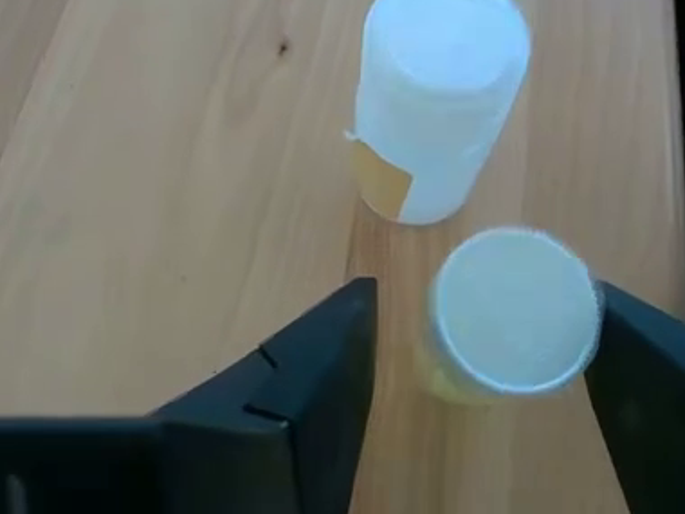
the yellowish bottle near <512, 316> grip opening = 2.6 centimetres
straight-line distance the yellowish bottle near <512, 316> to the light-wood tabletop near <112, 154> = 12.4 centimetres
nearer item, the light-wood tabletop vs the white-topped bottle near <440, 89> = The white-topped bottle
